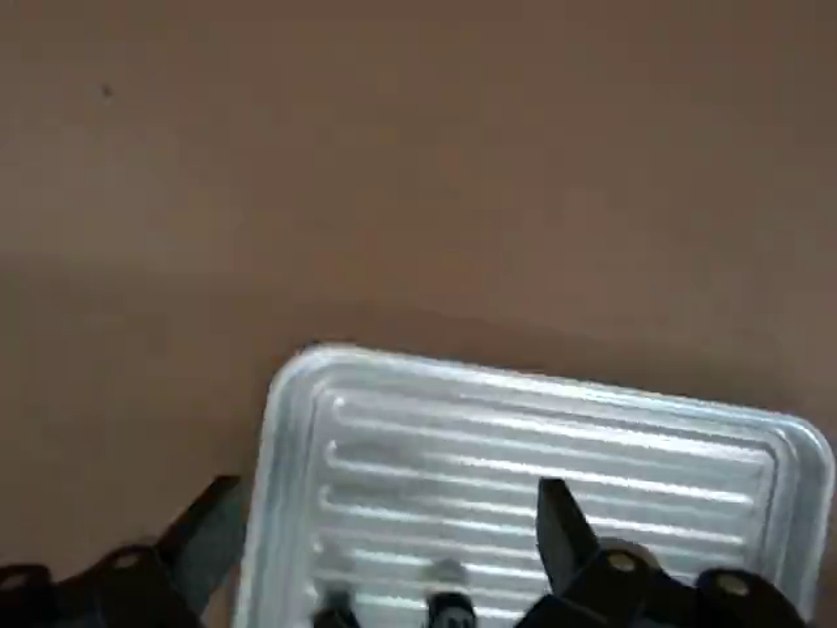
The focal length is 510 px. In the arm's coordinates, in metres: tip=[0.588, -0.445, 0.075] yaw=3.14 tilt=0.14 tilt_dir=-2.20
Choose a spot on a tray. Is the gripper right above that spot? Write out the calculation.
Tray: pixel (523, 458)
Spot straight below the gripper: (391, 432)
Offset right in the image ≈ 0.060 m
Offset up in the image ≈ -0.015 m
Image right, in the arm's axes = (cos(yaw), sin(yaw)) = (cos(3.14), sin(3.14)) = (-1.000, 0.002)
Image up, in the arm's axes = (-sin(yaw), cos(yaw)) = (-0.002, -1.000)
Move = offset right · image right + offset up · image up = 0.060 · (-1.000, 0.002) + (-0.015) · (-0.002, -1.000) = (-0.060, 0.015) m
Target = tip + move = (0.588, -0.445) + (-0.060, 0.015) = (0.528, -0.430) m
Distance to move = √((-0.060)² + 0.015²) = 0.062 m
Lined up (within 0.02 m)? 0.062 ≥ 0.02, so no
